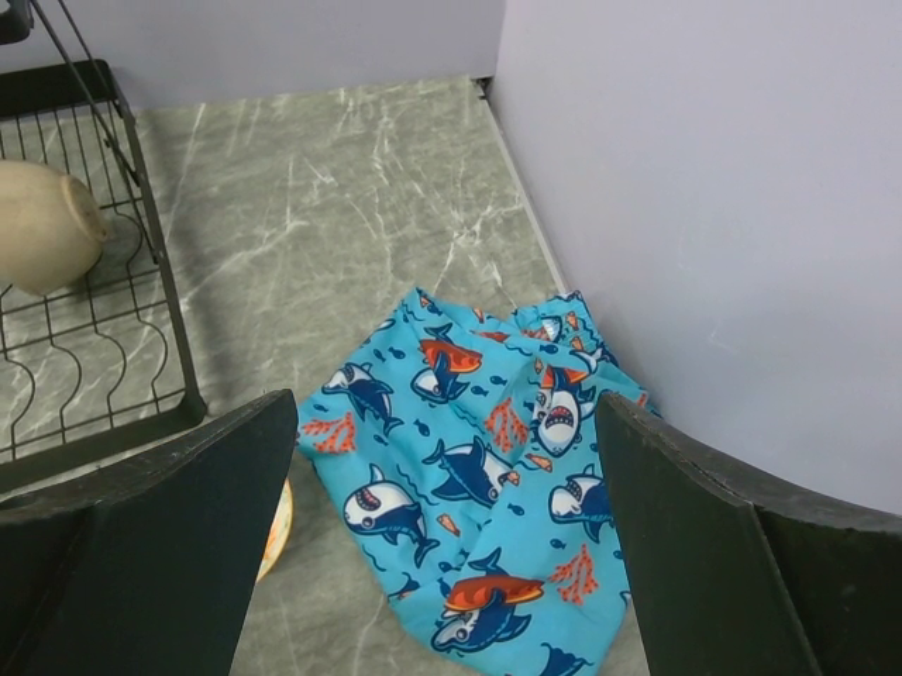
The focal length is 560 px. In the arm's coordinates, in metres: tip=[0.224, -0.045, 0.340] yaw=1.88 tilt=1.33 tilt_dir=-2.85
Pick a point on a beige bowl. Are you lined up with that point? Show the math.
Beige bowl: at (54, 233)
Going straight down, the gripper lands at: (419, 535)
Gap right in the image ≈ -0.306 m
Gap up in the image ≈ 0.216 m
Image right, in the arm's axes = (cos(yaw), sin(yaw)) = (cos(1.88), sin(1.88)) = (-0.304, 0.953)
Image up, in the arm's axes = (-sin(yaw), cos(yaw)) = (-0.953, -0.304)
Move = gap right × image right + gap up × image up = -0.306 × (-0.304, 0.953) + 0.216 × (-0.953, -0.304) = (-0.113, -0.357) m
Target = tip + move = (0.224, -0.045) + (-0.113, -0.357) = (0.111, -0.402) m
Length of the move = √((-0.113)² + (-0.357)²) = 0.374 m
Lined up (within 0.02 m)? 0.374 ≥ 0.02, so no
